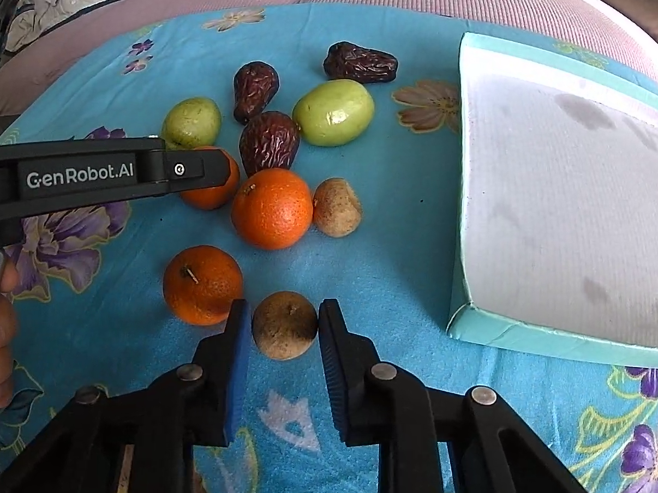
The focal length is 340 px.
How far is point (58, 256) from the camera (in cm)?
18.5
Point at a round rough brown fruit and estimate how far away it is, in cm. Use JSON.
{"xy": [283, 319], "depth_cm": 11.7}
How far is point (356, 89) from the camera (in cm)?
18.2
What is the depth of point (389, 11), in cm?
31.4
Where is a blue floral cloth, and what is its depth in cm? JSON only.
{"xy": [408, 157], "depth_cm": 18.0}
